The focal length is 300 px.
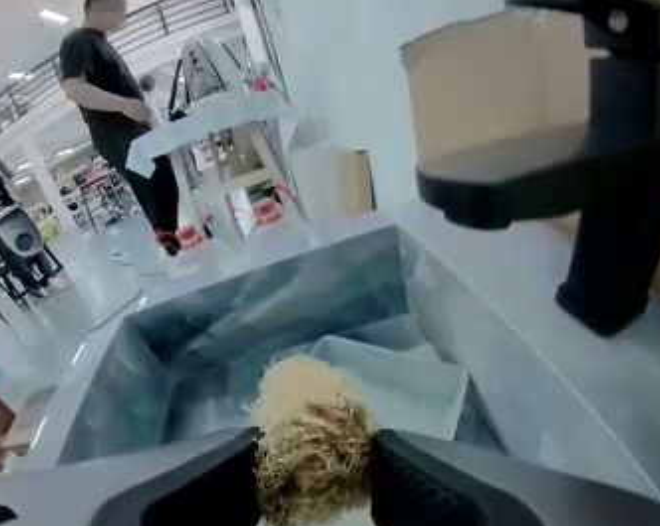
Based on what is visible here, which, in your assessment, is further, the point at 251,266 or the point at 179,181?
the point at 179,181

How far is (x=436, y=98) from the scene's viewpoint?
41.5 centimetres

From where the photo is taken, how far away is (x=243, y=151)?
1369 mm

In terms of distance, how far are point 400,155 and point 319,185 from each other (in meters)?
0.526

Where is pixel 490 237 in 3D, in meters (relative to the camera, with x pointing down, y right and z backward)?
(-0.026, 0.149, -0.262)

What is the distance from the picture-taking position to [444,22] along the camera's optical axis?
33.5 cm

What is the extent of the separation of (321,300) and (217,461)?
0.290m

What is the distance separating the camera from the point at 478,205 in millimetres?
76

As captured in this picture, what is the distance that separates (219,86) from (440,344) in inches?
61.89

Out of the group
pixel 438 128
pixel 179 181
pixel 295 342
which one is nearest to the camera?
pixel 295 342

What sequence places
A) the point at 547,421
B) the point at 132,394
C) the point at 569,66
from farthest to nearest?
the point at 132,394
the point at 569,66
the point at 547,421

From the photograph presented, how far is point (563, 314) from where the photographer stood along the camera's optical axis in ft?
0.539

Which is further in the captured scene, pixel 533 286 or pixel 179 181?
pixel 179 181

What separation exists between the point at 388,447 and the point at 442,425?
215 millimetres

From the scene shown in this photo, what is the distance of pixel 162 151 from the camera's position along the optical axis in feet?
3.448

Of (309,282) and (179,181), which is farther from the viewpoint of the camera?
(179,181)

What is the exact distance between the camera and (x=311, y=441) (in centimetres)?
8.3

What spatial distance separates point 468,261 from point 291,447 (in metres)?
0.211

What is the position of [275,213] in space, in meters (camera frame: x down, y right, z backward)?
(-0.148, -0.161, -0.873)

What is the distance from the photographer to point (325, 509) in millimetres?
81

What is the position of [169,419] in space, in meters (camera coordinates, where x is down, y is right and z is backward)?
(0.188, -0.194, -0.307)

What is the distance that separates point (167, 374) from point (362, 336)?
0.873 feet

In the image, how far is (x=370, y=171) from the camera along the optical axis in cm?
88.4
